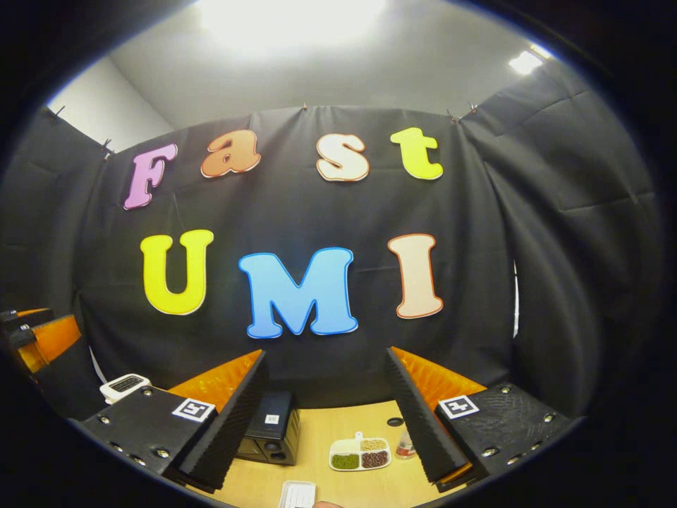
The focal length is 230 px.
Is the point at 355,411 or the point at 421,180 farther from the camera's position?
the point at 421,180

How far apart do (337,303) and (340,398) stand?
37.7 centimetres

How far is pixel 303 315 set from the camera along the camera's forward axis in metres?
0.633

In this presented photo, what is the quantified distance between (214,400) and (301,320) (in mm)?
577

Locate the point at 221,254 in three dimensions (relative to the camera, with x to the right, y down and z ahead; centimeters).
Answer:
(-35.9, 0.0, 62.6)

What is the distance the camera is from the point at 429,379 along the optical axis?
102 millimetres

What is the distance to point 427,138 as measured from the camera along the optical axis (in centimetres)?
80.3

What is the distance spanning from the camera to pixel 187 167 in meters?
0.670

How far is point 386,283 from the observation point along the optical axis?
674 mm

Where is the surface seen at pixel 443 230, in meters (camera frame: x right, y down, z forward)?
(0.365, -0.094, 0.722)

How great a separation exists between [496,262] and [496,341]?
0.332 m

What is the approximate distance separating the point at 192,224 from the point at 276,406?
667 millimetres

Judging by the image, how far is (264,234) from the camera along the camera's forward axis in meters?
0.655

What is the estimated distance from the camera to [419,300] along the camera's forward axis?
2.206ft

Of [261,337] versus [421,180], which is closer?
[261,337]

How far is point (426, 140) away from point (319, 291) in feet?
2.681

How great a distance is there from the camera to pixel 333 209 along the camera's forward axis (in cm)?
69.8

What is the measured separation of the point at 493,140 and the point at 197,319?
1332 millimetres

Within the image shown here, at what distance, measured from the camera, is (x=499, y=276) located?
654mm

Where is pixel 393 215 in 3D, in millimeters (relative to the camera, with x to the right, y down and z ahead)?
(183, -143, 717)
